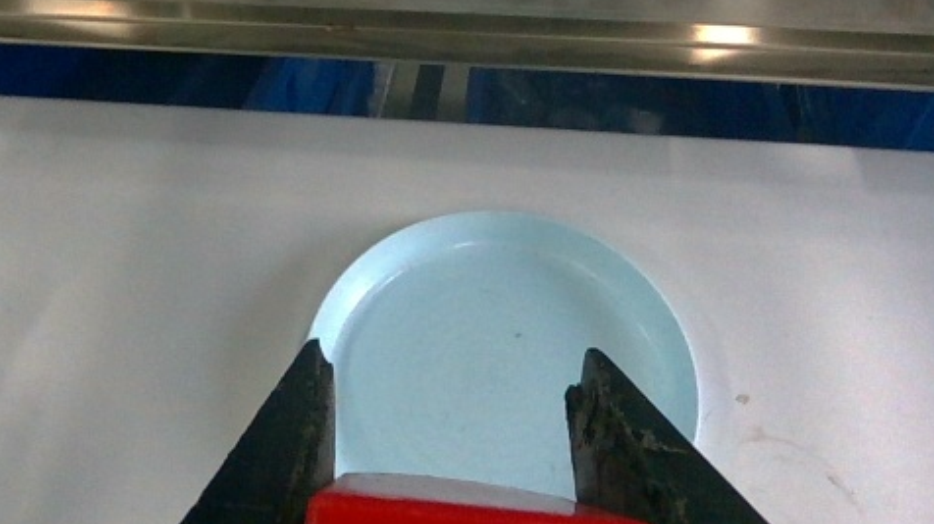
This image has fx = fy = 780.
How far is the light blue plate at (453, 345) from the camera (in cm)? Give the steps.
Actual size ≈ 18.5 cm
Opposite edges: (310, 331), (693, 371)
Size in the image = √((693 - 310)² + (371 - 331)²) = 385 px
Depth = focal length · actual size / size in the image = 780 · 18.5 / 385 = 37.5 cm
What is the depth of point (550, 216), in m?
0.455
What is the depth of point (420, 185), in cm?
47.7
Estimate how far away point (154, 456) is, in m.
0.372
